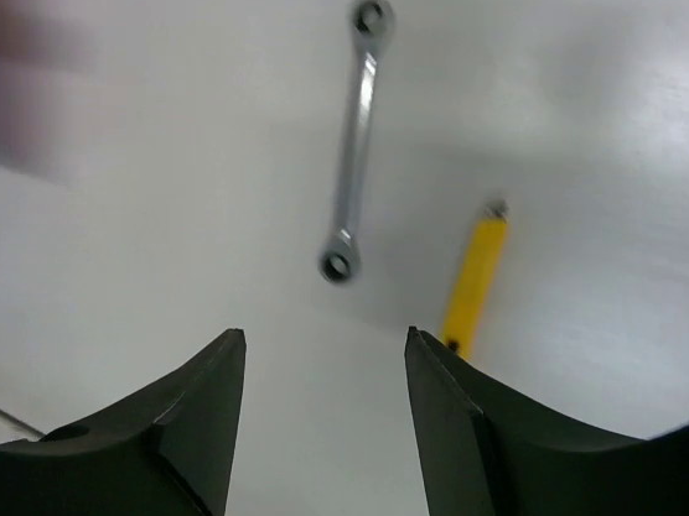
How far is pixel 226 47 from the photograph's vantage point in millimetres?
259

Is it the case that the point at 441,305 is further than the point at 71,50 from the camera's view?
No

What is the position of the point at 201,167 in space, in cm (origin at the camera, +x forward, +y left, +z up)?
(28.9, 8.5, 5.4)

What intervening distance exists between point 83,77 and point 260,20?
0.141 metres

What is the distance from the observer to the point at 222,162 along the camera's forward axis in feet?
0.924

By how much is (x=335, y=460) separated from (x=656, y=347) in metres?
0.196

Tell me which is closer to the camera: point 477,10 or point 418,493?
point 477,10

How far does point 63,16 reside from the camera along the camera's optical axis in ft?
0.990

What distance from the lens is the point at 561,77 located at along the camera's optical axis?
0.652 ft

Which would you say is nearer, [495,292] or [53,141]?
[495,292]

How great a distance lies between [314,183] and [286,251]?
0.044 meters

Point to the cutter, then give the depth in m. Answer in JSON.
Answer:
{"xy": [476, 276], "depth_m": 0.231}

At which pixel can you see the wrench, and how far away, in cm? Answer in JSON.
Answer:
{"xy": [353, 159], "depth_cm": 24.6}

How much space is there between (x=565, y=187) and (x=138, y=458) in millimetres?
198

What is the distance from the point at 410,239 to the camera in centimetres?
24.6

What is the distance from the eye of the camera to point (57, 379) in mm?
431

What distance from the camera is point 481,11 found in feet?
0.670

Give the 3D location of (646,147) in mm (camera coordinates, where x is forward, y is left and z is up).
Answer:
(193, -119, 43)

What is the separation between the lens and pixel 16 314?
1.406 ft
